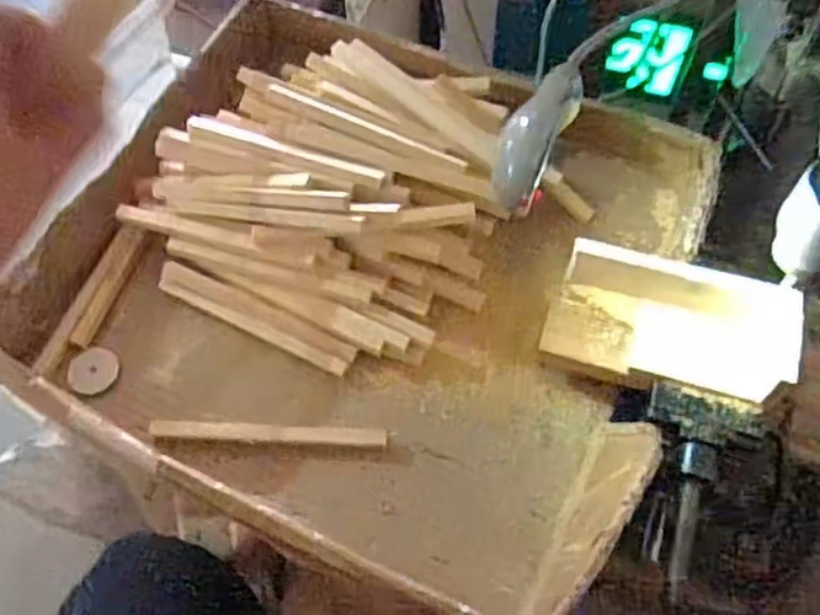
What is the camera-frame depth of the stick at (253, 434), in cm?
52.9
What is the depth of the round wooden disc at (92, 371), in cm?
56.3
